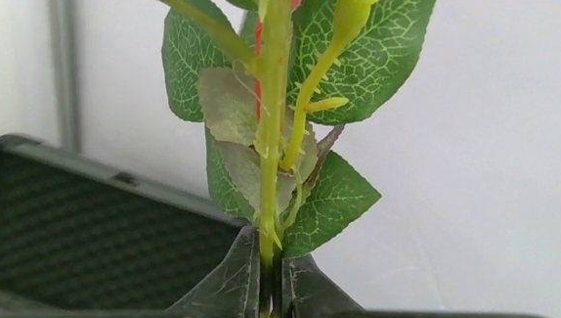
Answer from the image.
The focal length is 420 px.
Point 81,223 — depth? Answer in cm. Leave out the unit. -> 52.3
Does point 72,187 or point 400,7 sit farther from the camera? -> point 72,187
Tell me how far into the scene point 83,76 sits, measured from the camera. Answer in cm. Leave out the unit. -> 64.4
